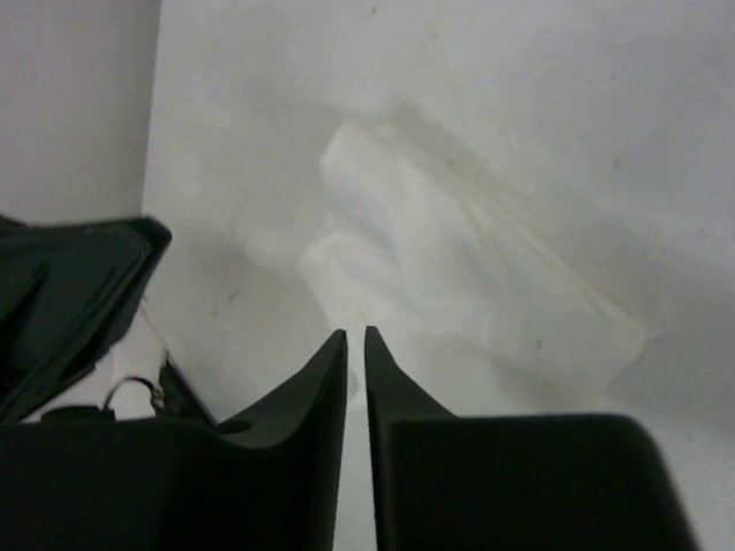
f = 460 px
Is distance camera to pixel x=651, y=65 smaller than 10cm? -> no
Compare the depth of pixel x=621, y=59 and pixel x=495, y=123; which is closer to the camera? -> pixel x=621, y=59
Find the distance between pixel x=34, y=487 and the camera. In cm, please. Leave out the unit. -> 3.1
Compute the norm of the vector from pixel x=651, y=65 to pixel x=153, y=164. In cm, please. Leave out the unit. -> 54.1
